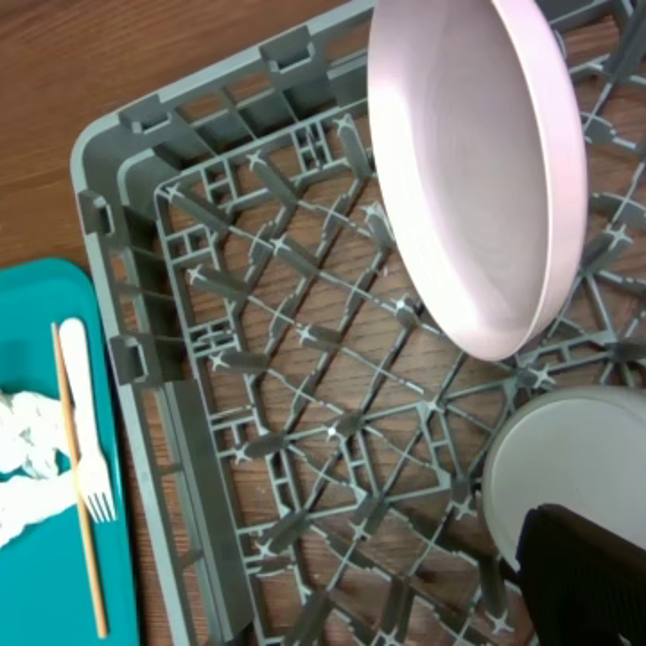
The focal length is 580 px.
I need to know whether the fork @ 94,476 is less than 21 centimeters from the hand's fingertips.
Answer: no
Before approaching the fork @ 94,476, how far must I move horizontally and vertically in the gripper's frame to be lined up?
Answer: left: 11.6 centimeters; down: 21.7 centimeters
